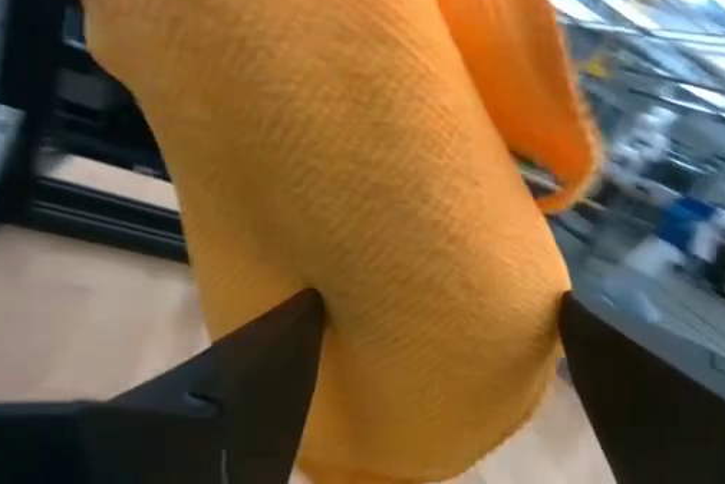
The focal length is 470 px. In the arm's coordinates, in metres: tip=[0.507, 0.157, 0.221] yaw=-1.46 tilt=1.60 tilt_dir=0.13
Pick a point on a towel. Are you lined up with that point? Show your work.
Towel: pixel (365, 213)
Going straight down, the gripper lands at: (445, 307)
Offset right in the picture ≈ -0.025 m
Offset up in the picture ≈ -0.009 m (measured parallel to the ground, though from here the point appears above the landing spot)
Picture right, in the arm's axes = (cos(yaw), sin(yaw)) = (cos(-1.46), sin(-1.46)) = (0.111, -0.994)
Picture up, in the arm's axes = (-sin(yaw), cos(yaw)) = (0.994, 0.111)
Move = offset right * picture right + offset up * picture up = -0.025 * (0.111, -0.994) + (-0.009) * (0.994, 0.111) = (-0.012, 0.024) m
Goal = tip + move = (0.507, 0.157) + (-0.012, 0.024) = (0.495, 0.181) m
Distance to move = sqrt((-0.012)^2 + 0.024^2) = 0.027 m
Lined up (within 0.02 m)? 0.027 >= 0.02, so no
